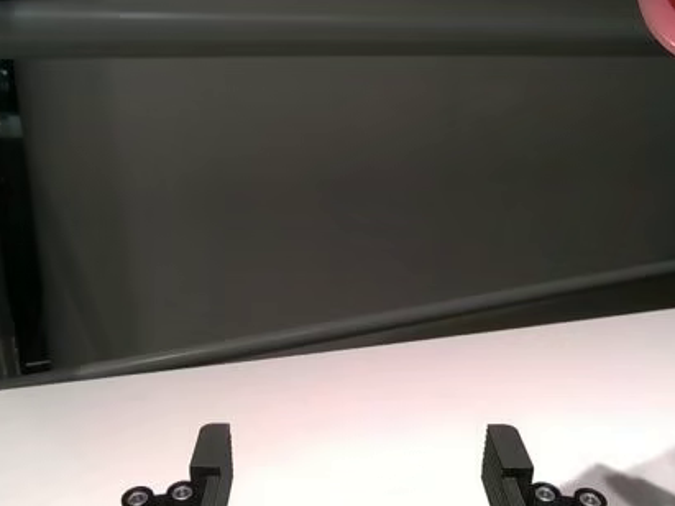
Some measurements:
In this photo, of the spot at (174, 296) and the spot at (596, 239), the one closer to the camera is the spot at (174, 296).
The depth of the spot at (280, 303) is 95.8 cm.
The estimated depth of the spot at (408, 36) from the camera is 67.6 cm.
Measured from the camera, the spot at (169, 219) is 85.2 cm away.
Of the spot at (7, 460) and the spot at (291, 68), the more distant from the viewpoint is the spot at (291, 68).
